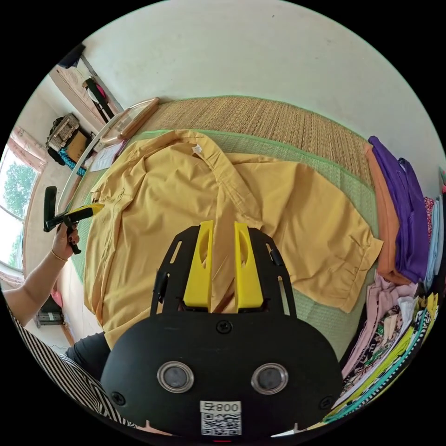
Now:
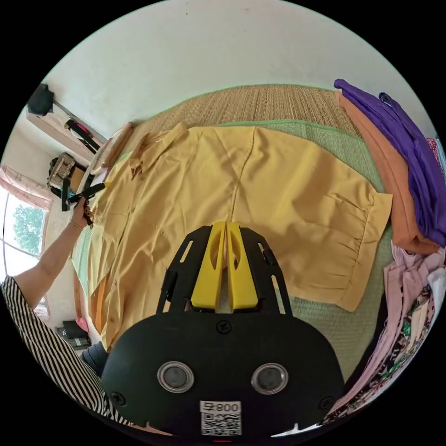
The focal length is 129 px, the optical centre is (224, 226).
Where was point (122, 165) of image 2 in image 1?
[147, 144]
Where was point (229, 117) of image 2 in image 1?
[279, 135]
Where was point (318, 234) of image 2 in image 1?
[336, 261]
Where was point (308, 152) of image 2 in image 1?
[341, 198]
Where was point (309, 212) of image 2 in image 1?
[333, 245]
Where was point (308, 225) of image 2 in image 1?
[332, 254]
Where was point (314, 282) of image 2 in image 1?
[328, 292]
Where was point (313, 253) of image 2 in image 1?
[331, 274]
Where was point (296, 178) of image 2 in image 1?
[330, 218]
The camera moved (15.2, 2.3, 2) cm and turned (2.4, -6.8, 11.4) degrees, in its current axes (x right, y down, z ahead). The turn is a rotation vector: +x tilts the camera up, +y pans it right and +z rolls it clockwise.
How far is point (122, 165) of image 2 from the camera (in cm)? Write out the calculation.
Match in image 1: (147, 144)
Lens distortion: too large to triangulate
Estimated depth ≈ 47.1 cm
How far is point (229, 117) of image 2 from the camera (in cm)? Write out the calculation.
Match in image 1: (279, 135)
Lens distortion: too large to triangulate
Estimated depth ≈ 32.2 cm
